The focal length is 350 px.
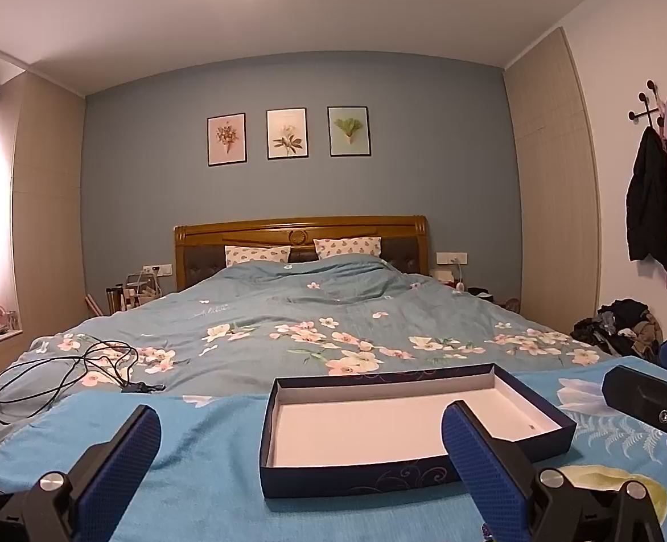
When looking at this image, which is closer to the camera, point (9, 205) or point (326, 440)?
point (326, 440)

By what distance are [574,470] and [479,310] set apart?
1.12 m

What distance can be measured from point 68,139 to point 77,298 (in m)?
1.35

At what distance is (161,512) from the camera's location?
19.6cm

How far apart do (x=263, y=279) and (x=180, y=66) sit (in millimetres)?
1950

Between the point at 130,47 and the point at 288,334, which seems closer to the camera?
the point at 288,334

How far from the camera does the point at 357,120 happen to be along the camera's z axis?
8.029 feet

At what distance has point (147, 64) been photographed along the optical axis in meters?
2.15

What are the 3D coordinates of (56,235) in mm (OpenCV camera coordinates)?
(-2106, -335, 2069)

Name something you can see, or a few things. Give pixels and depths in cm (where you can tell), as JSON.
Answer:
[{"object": "black cable", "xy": [68, 372]}, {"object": "shallow dark-blue box", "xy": [410, 469], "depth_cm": 23.9}]

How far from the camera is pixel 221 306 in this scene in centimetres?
128.3

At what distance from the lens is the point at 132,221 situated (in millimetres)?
2431

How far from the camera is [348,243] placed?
227.2 cm

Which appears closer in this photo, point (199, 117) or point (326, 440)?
point (326, 440)

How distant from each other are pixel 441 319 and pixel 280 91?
208.7cm

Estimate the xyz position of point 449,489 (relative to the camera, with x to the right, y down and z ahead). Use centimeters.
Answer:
(10.0, 17.5, 23.6)

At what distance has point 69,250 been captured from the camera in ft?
7.31

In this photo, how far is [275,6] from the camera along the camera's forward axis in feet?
5.75
